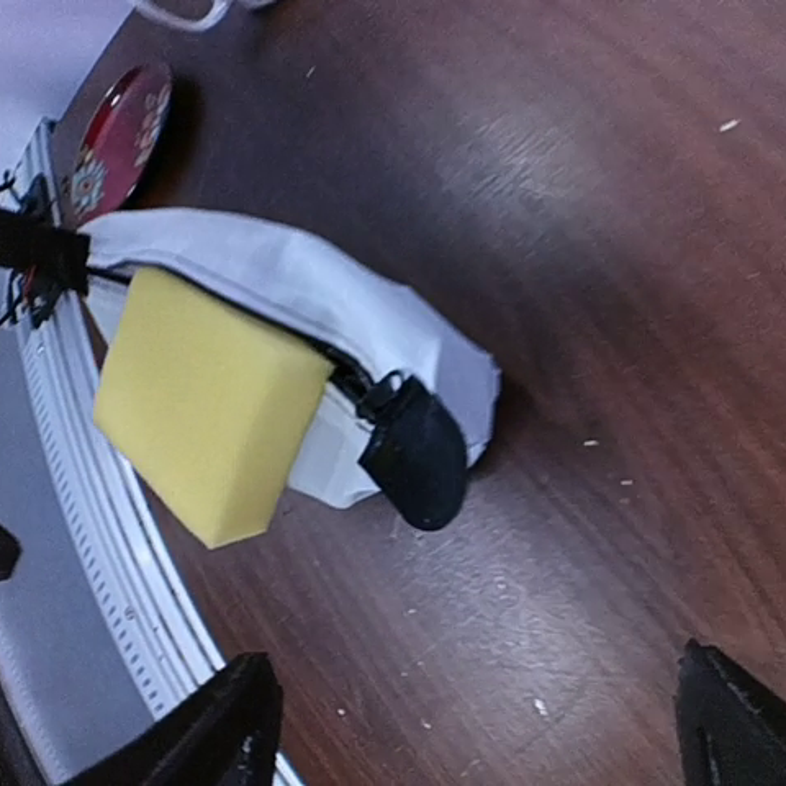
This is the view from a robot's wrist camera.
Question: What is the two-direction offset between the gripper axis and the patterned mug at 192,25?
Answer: It's 20.4 cm left and 20.6 cm up in the gripper's frame.

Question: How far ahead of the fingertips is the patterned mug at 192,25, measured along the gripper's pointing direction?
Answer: Still 32.8 cm.

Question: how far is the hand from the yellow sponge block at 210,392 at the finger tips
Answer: The gap is 12.1 cm.

